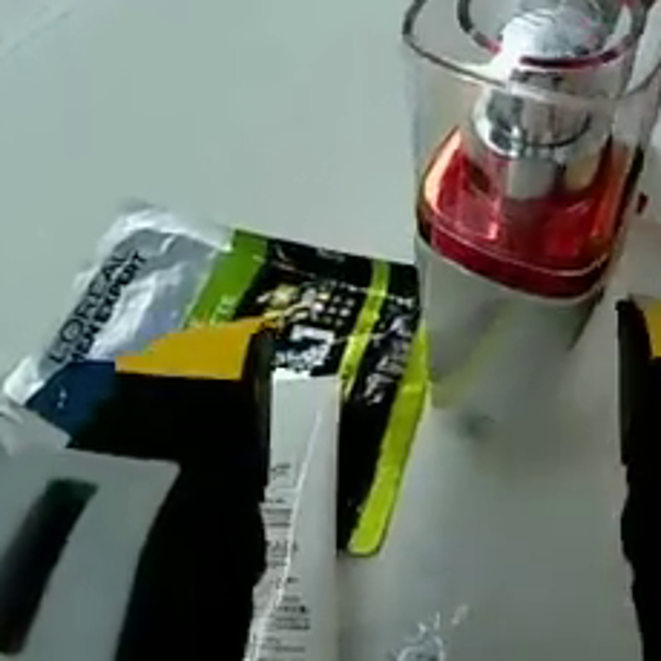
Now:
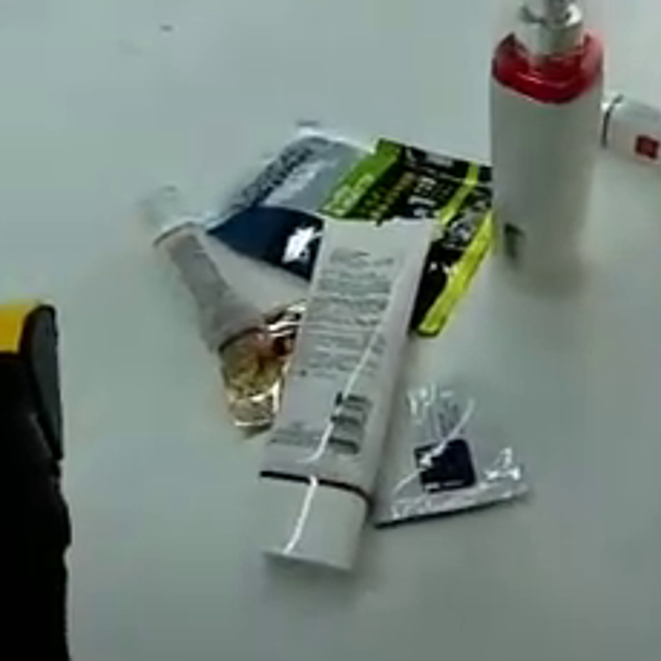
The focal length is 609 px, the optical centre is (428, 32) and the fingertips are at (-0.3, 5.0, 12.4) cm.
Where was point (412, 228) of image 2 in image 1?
[311, 391]
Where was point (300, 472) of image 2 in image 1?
out of view
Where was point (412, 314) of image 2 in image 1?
[337, 528]
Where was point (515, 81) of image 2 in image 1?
[488, 254]
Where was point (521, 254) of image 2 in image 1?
[489, 431]
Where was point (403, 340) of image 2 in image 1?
[333, 571]
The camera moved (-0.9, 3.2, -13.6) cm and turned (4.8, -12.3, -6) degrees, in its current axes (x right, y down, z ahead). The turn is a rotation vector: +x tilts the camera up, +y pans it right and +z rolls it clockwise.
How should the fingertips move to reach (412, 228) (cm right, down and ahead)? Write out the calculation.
In image 1: (311, 391)
Lens distortion: too large to triangulate
Estimated depth ~ 30.7 cm
Right of the camera ~ -0.8 cm
Down from the camera ~ 10.3 cm
From the fingertips = (right, down, depth) - fingertips = (-0.8, 10.3, 30.7) - (-0.3, 5.0, 12.4) = (-0.5, 5.3, 18.3) cm
Is that point where the fingertips would close? no
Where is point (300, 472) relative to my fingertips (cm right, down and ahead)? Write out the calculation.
In image 1: out of view, so can't triangulate
Estimated depth ~ 17.8 cm
Right of the camera ~ -4.7 cm
Down from the camera ~ 16.3 cm
From the fingertips = (right, down, depth) - fingertips = (-4.7, 16.3, 17.8) - (-0.3, 5.0, 12.4) = (-4.4, 11.3, 5.4) cm
Is that point where the fingertips would close? no
